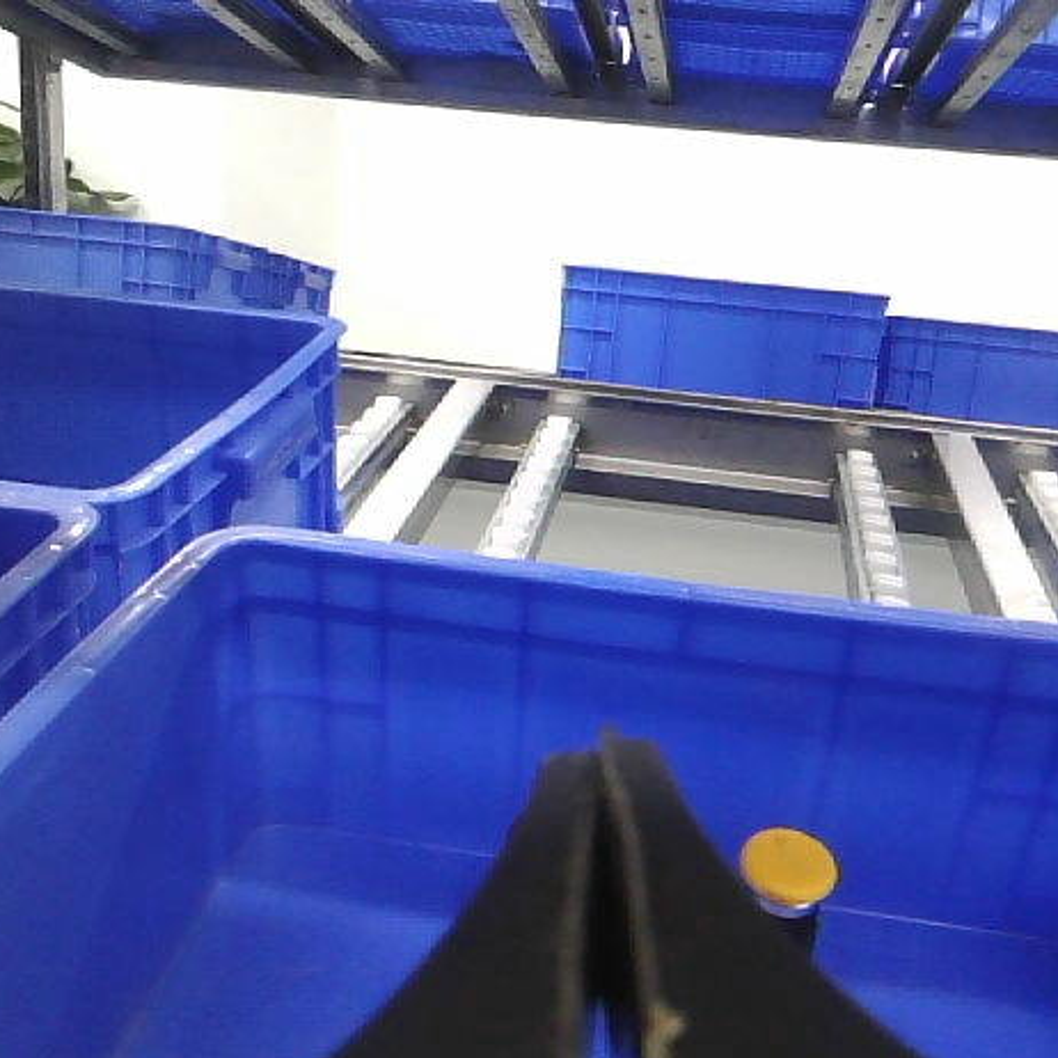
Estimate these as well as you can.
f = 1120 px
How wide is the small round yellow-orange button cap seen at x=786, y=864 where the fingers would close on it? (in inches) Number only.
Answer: 1.5
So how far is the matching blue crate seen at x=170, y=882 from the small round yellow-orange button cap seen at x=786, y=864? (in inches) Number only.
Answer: 9.9
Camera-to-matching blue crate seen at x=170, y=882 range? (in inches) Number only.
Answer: 18.3
